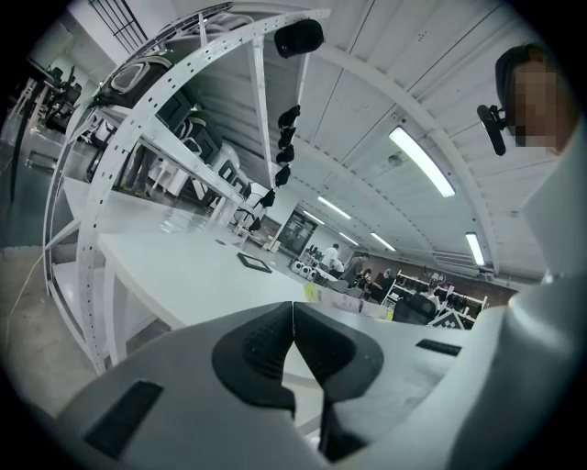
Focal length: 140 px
Query: Does the point at [268, 248] sit beyond the 940 centimetres mark from the camera? Write 1 for yes and 0 for no.
Result: 0
Query: Checking: how far is the point at [168, 179] from my camera right now? Say it as you would aloud.
Result: two hundred seventy-four centimetres
Query: Tell me how far into the scene the point at [288, 235] sits, measured from the camera. Say it as you would aloud.
Result: five hundred eight centimetres
Query: Looking at this photo, would you say the point at [362, 115] is nearer to the camera than the point at [310, 241]? Write 1 for yes and 0 for no.
Result: 1
